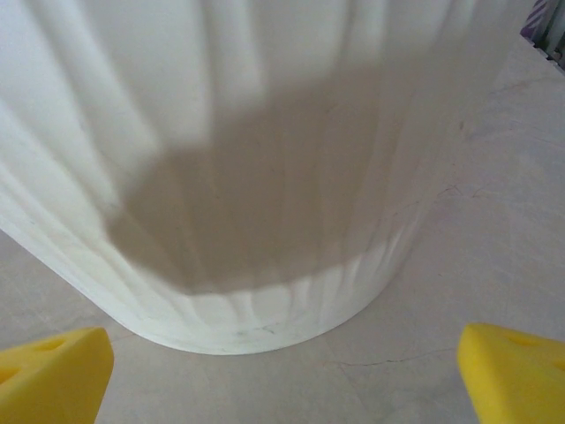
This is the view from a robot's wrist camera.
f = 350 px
the spot at pixel (209, 138) vs the spot at pixel (161, 347) closest: spot at pixel (209, 138)
the spot at pixel (207, 159) vs the spot at pixel (551, 333) closest: spot at pixel (207, 159)
the spot at pixel (560, 177) vs the spot at pixel (36, 396) closest: spot at pixel (36, 396)
range the spot at pixel (36, 396) to the spot at pixel (551, 333) (centimeters): 20.1
sensor-to-spot at pixel (348, 102) distance (centimeters): 6.6
